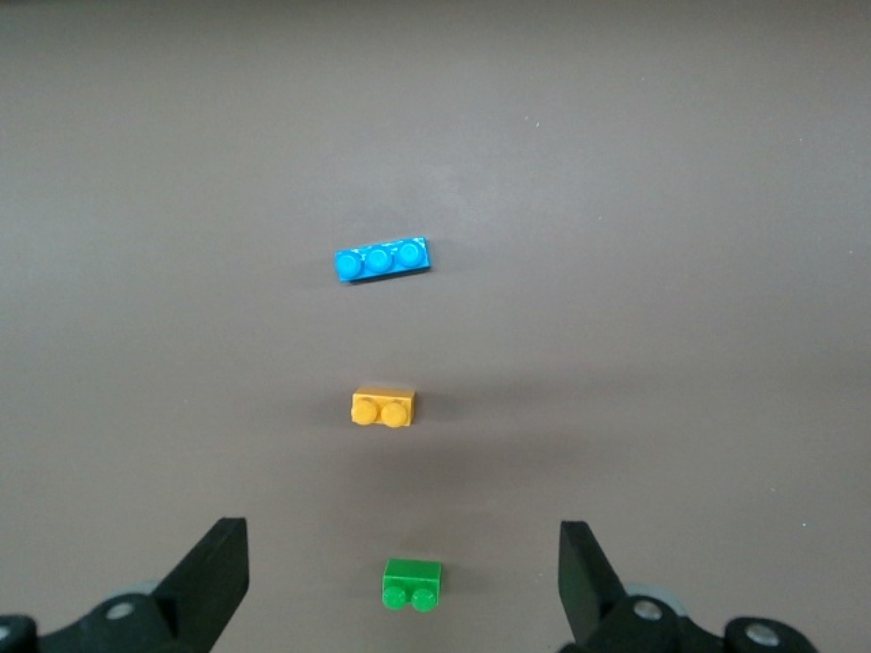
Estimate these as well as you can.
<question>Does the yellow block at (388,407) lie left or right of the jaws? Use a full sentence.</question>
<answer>Relative to my fingers, the yellow block at (388,407) is on my left.</answer>
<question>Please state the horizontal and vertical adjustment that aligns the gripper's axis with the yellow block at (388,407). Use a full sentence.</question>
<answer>To center the yellow block at (388,407) on the tool axis, the gripper moves 4.3cm to the left and 4.9cm down.</answer>
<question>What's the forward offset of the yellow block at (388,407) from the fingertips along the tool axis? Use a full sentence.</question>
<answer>Along where the gripper points, the separation between its tips and the yellow block at (388,407) is 38.1cm.</answer>
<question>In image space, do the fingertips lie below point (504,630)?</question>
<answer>No.</answer>
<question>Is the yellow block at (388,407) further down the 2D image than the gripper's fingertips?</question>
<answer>No.</answer>
